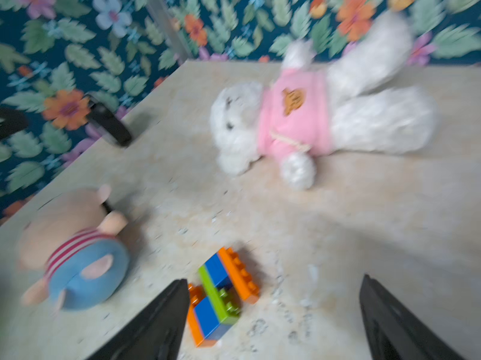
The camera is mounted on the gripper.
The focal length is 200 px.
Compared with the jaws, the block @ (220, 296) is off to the left.
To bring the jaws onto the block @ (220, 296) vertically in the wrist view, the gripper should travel 110 mm down.
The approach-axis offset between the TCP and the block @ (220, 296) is 72 mm.
